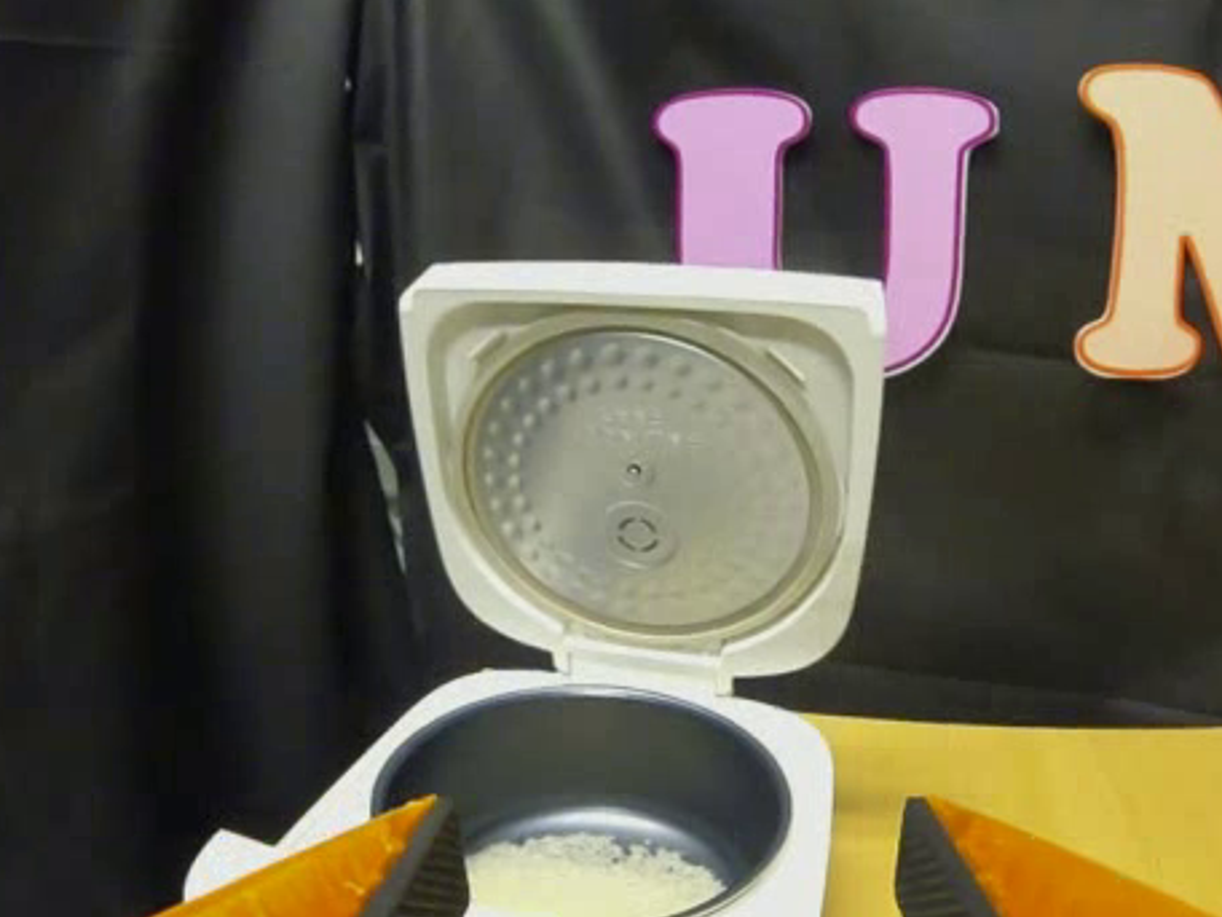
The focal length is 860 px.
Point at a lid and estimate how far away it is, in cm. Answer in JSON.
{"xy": [639, 392], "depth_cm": 38.5}
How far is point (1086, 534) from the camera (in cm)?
70.1
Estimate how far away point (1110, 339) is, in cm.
64.1
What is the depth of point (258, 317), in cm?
65.4
